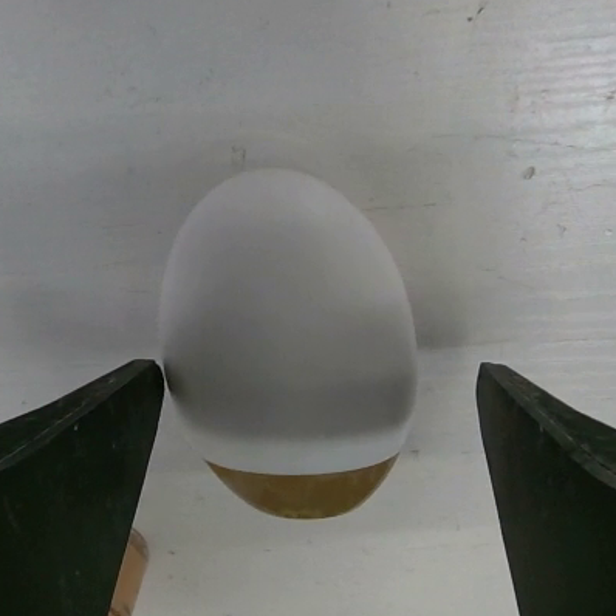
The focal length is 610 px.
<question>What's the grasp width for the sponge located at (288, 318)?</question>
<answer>Around 6.6 centimetres</answer>
